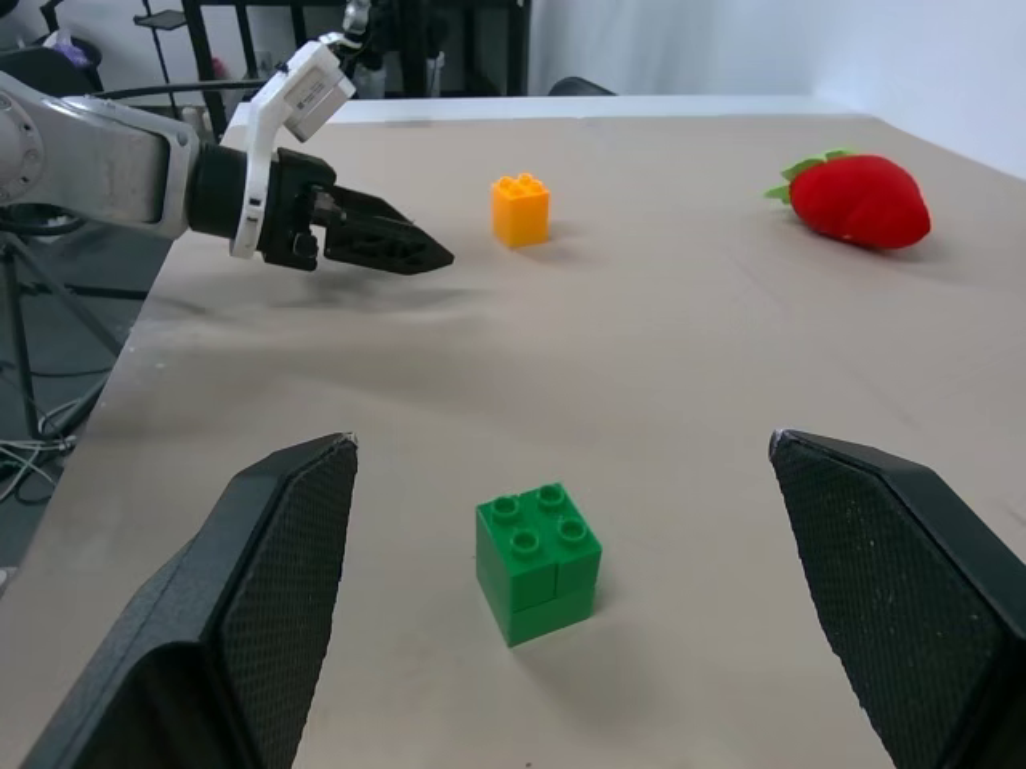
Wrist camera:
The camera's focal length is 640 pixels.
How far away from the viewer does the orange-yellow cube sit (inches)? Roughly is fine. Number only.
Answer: 17
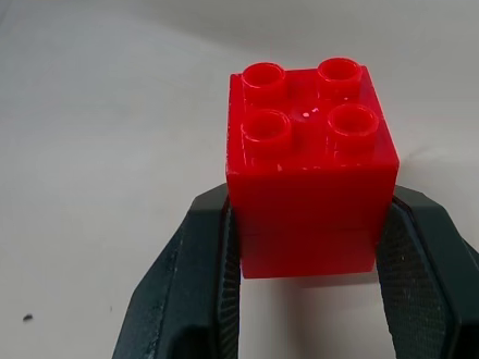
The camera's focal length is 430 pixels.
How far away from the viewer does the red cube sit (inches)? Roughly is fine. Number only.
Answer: 3
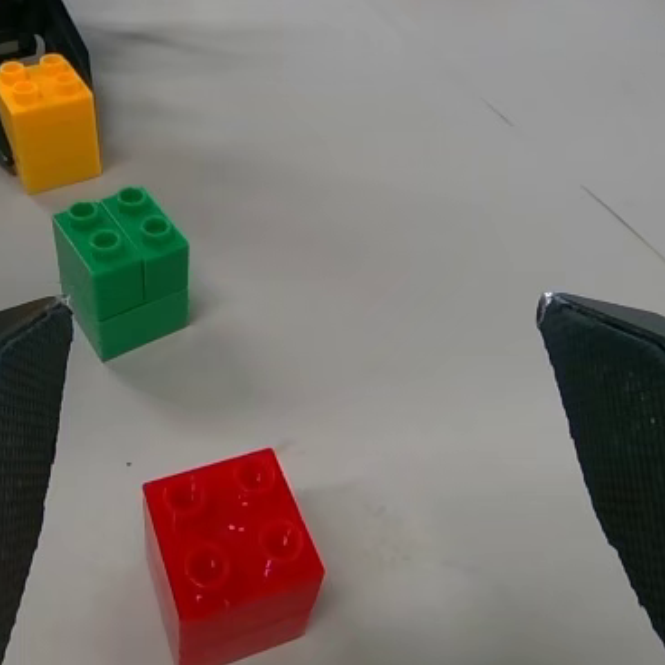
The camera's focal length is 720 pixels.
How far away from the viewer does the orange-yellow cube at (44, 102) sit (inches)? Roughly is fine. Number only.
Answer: 10
